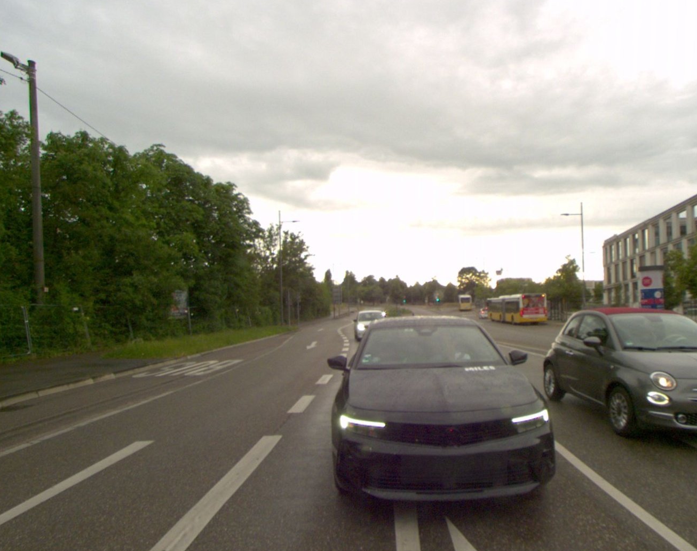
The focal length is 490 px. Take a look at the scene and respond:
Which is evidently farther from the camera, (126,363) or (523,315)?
(523,315)

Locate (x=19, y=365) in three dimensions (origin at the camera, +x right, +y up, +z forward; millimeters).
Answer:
(-10986, -3135, 17395)

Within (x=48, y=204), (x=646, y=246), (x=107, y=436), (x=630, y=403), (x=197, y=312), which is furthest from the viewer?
(x=646, y=246)

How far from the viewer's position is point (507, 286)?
69.6m

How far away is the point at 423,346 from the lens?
5042mm

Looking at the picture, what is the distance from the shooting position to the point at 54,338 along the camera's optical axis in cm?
2036

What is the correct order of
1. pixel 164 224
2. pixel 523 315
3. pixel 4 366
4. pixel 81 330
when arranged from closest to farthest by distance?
pixel 4 366
pixel 81 330
pixel 164 224
pixel 523 315

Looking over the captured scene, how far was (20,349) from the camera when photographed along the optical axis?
18.6 m

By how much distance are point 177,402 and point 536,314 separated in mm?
40556

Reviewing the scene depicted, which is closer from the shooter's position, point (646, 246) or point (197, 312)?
point (197, 312)

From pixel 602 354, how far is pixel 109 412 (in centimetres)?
852

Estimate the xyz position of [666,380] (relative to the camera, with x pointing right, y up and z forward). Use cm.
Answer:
(356, -117, 502)

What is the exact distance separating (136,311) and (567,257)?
38476 millimetres

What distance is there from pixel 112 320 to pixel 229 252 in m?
15.2

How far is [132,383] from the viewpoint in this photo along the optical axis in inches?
541

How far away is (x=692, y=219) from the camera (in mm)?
56943

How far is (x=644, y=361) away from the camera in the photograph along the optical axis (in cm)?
549

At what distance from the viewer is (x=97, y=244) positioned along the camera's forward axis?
23943 mm

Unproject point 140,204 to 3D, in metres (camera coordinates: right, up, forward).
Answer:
(-12.66, 4.20, 32.09)

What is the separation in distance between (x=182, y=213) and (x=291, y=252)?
2588 centimetres

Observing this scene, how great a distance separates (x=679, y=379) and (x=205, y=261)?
127 feet

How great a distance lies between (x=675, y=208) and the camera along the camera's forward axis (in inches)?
2448

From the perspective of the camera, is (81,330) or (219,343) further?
(219,343)
